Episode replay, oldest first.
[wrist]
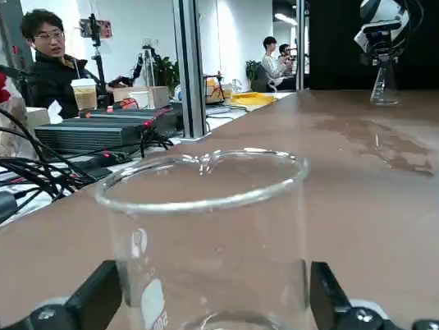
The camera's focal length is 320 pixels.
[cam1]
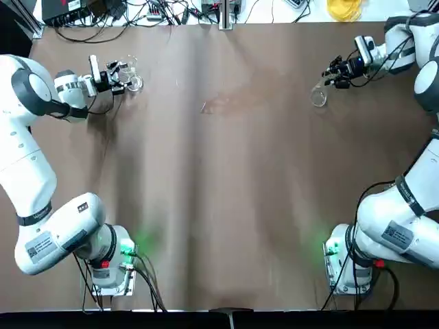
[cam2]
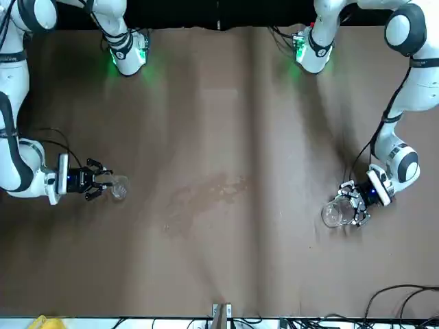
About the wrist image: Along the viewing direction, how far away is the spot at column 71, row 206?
About 422 millimetres
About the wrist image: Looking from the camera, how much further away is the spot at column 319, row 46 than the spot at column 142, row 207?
About 1504 millimetres
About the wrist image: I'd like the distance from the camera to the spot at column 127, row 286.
About 143 millimetres
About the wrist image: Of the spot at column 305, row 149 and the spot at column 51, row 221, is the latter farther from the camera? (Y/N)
N
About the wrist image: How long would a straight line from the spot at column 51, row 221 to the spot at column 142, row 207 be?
About 310 millimetres
